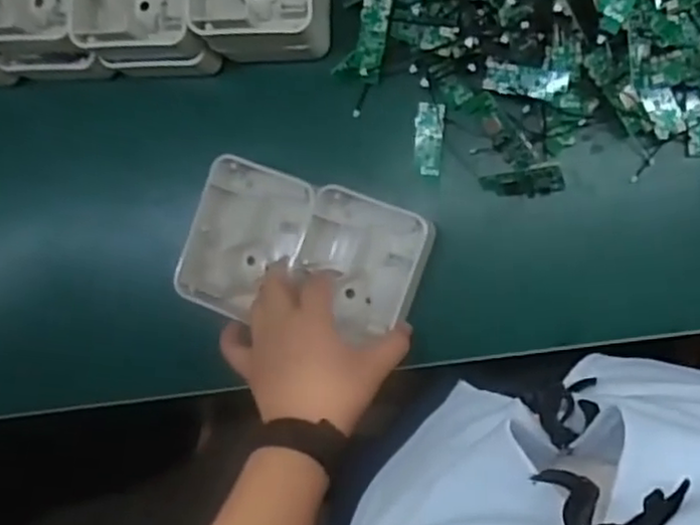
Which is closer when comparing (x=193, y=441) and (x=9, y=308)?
(x=9, y=308)

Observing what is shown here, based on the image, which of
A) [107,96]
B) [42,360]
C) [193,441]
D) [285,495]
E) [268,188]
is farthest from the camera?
[193,441]

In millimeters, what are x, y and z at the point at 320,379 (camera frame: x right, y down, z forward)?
(-19, 81, 494)

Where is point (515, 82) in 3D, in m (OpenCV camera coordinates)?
(0.131, -0.142, 0.544)

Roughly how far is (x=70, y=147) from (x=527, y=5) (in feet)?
1.657

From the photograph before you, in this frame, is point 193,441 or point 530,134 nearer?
point 530,134

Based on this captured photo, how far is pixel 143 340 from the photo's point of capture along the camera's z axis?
96.0 centimetres

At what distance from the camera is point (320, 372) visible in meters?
0.498

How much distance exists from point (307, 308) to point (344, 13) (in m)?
0.256

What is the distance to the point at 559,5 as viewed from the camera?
50.5cm

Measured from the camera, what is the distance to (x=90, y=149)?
0.798 metres

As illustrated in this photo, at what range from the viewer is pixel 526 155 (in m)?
0.559

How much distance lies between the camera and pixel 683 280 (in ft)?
2.205

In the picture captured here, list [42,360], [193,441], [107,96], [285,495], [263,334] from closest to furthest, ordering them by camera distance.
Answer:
[285,495] → [263,334] → [107,96] → [42,360] → [193,441]

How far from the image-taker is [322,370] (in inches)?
19.63

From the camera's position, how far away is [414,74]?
57.4 centimetres

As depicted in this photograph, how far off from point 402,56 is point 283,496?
352 millimetres

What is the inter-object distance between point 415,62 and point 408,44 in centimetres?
2.0

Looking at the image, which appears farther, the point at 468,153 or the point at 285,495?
the point at 468,153

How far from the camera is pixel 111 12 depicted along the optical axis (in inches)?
23.57

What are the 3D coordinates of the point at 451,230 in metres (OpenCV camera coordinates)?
(0.089, -0.028, 0.613)

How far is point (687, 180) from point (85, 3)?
538 millimetres

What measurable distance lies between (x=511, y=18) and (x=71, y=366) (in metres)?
0.662
